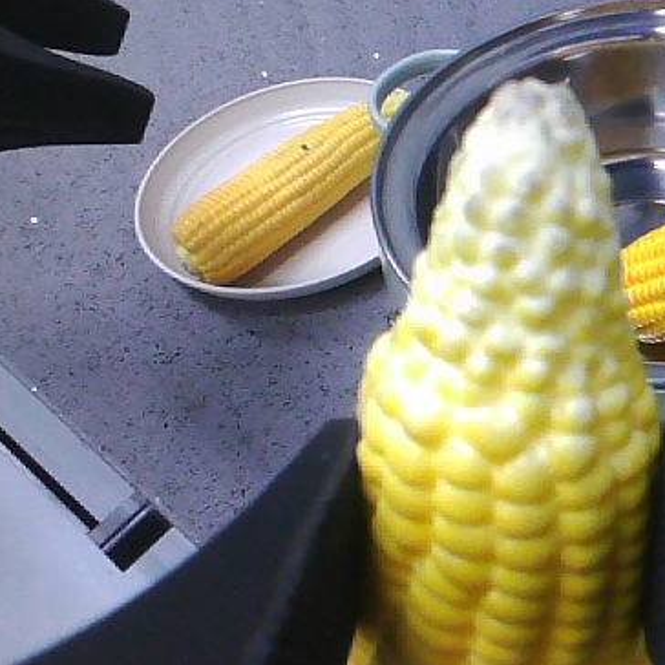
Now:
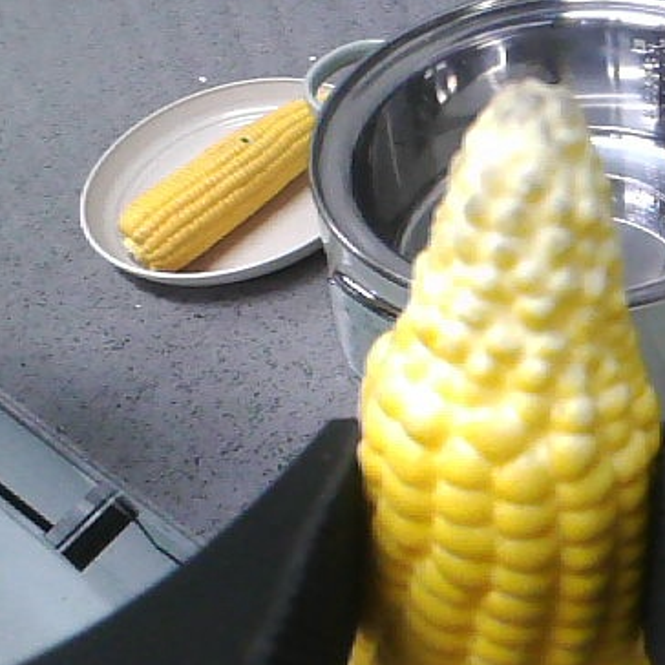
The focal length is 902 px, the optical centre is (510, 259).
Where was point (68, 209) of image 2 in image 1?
[123, 207]
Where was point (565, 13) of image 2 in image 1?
[655, 28]
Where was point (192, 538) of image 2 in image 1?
hidden
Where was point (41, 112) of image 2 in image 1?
hidden
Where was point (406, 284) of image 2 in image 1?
hidden
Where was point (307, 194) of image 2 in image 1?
[367, 207]
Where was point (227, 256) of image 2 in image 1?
[282, 270]
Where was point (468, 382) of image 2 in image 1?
moved
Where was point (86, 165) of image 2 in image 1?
[143, 161]
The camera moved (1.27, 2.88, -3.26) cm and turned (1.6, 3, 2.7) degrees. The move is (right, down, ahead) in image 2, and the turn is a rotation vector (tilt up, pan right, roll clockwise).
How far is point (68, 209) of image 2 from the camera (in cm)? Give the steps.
In image 1: (123, 207)
Lens distortion: small
Corrected for the turn = (123, 207) rotated by (-1.6, -3, -2.7) degrees = (65, 251)
Disparity in y = 251 − 209 = 42 px
Pixels from centre = 251 − 259 = -8 px
Depth = (focal length × move down − pixels from centre × move ahead) / disparity = (902 × 2.88 − (-8) × (-3.26)) / 42 = (2597.76 − 26.08) / 42 = 2571.68 / 42 = 61.2 cm
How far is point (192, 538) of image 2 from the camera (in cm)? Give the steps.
In image 1: hidden, so can't triangulate
Depth ≈ 43.3 cm
